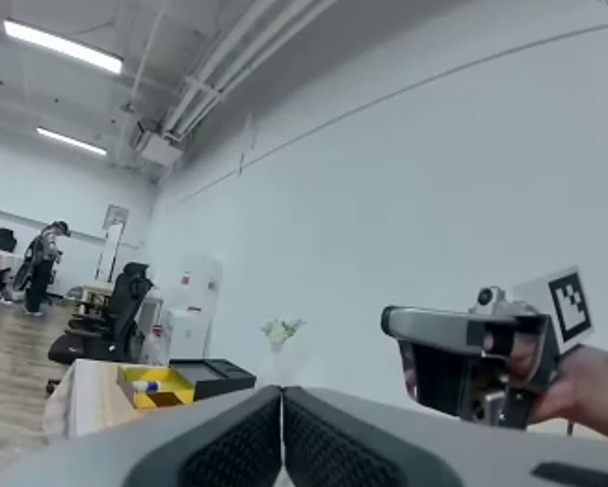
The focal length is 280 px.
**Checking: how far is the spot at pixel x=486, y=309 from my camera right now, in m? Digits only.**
0.245

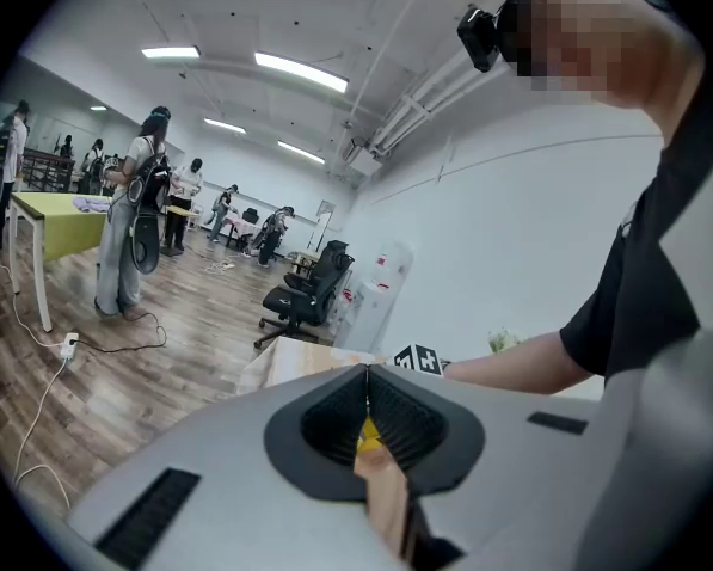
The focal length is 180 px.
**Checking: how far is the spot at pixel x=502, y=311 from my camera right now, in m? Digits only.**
0.808

